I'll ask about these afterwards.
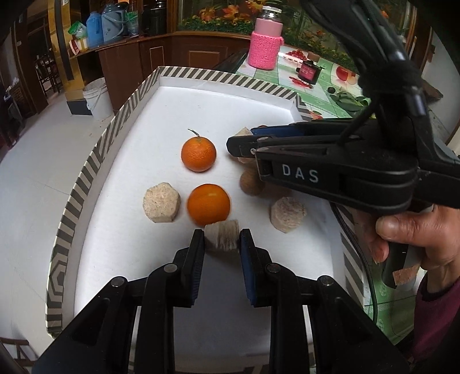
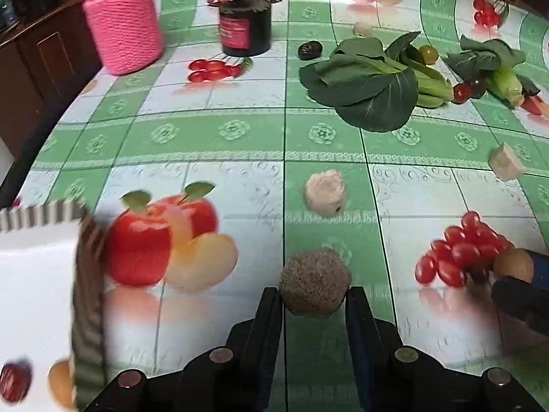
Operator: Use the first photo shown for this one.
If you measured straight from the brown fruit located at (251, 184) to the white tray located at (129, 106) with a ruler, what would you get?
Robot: 15.0 centimetres
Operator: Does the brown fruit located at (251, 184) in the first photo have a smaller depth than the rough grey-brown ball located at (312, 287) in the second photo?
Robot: no
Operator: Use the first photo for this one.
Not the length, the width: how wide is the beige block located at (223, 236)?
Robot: 2.2 centimetres
